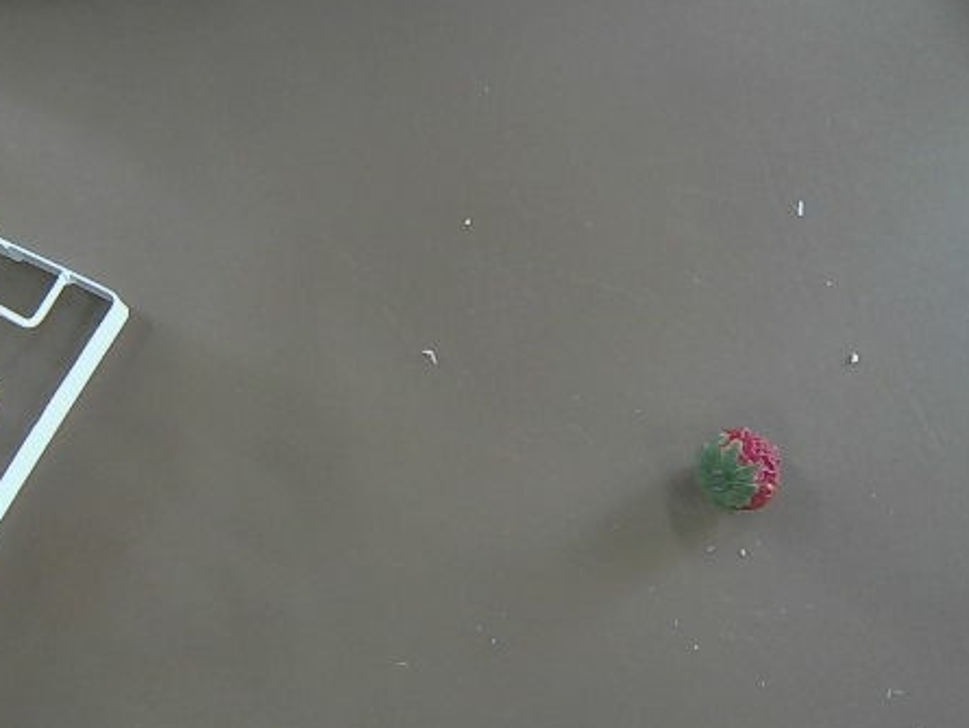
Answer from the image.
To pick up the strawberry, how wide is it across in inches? approx. 1.2 inches
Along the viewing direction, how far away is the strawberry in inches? approx. 15.0 inches
